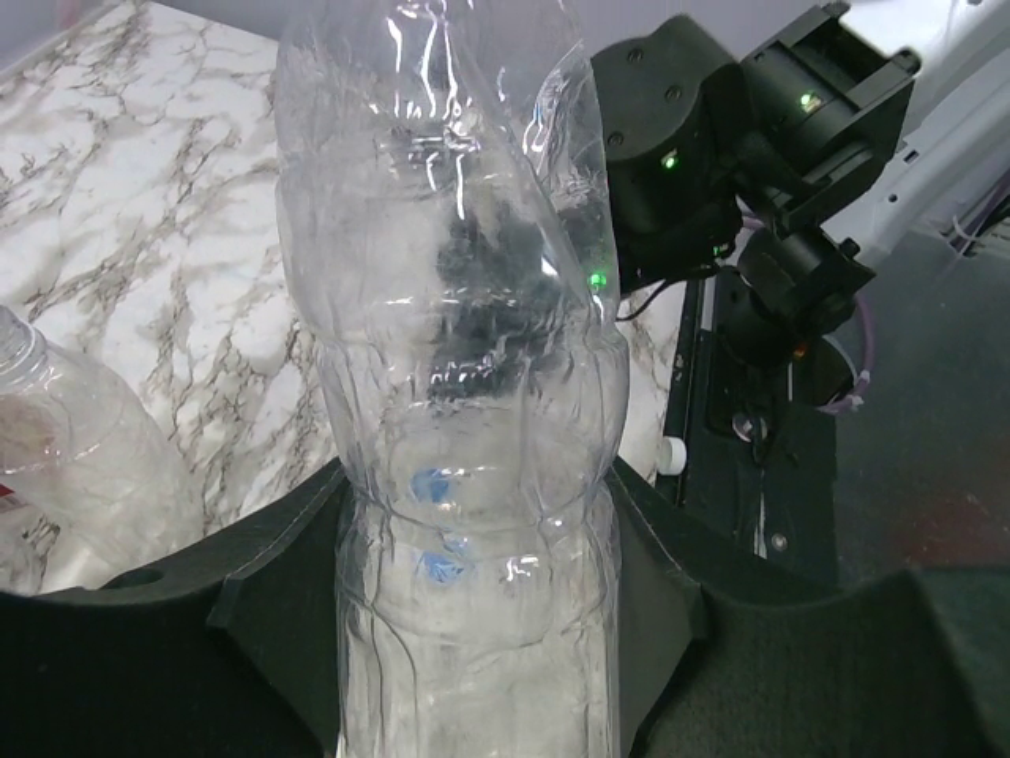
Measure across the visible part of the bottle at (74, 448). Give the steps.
Actual span ≈ 7.1 cm
Edge pixels: (23, 501), (131, 391)
Span in pixels = √((131 − 23)² + (501 − 391)²) = 154 px
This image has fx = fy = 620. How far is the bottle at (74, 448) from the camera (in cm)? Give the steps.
Distance = focal length × actual span / span in pixels = 620 × 7.1 / 154 = 28.6 cm
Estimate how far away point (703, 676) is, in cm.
6.5
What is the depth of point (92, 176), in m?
0.559
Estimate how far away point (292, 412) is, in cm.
46.2
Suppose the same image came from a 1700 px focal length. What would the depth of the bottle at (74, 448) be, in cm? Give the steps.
Distance = focal length × actual span / span in pixels = 1700 × 7.1 / 154 = 78.4 cm
